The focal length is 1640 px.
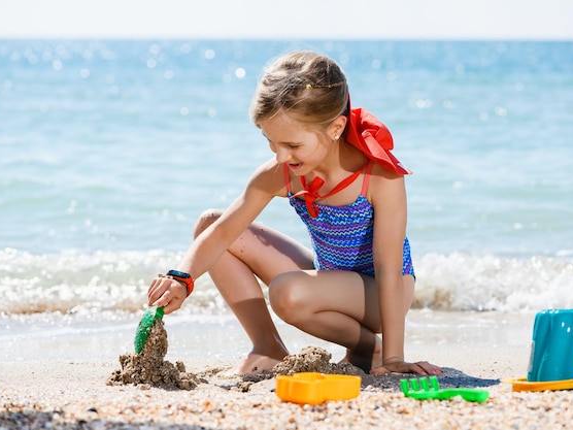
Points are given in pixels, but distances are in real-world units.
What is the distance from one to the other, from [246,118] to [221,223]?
2116cm

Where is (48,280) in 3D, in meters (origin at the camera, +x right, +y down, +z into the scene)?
(-1.61, 0.45, 11.12)

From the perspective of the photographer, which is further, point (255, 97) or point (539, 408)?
point (255, 97)

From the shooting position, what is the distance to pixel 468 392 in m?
4.94

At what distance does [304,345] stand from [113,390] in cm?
277

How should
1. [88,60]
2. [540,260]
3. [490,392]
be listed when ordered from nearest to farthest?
[490,392]
[540,260]
[88,60]

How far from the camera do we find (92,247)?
1312cm

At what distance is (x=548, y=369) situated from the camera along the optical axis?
17.4 feet

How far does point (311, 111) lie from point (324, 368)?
3.30 feet

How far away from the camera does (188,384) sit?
5.95m

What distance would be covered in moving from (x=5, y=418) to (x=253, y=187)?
2276 millimetres

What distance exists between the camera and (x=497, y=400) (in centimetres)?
496

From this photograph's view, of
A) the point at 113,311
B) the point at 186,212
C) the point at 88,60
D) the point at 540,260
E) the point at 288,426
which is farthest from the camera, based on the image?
the point at 88,60

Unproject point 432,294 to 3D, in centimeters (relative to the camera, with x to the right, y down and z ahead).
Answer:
(93, 51, 1043)

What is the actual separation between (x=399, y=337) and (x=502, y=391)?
2.56ft

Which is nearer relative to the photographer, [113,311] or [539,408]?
[539,408]

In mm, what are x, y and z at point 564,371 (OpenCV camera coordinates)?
(895, 505, 5267)

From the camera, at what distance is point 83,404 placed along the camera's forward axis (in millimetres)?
4801

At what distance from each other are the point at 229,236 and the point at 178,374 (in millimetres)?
803

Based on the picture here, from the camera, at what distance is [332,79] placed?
591 centimetres

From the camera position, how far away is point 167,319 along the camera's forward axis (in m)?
9.66

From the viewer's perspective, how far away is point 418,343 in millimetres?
8548

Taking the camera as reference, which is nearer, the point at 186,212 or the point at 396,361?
the point at 396,361
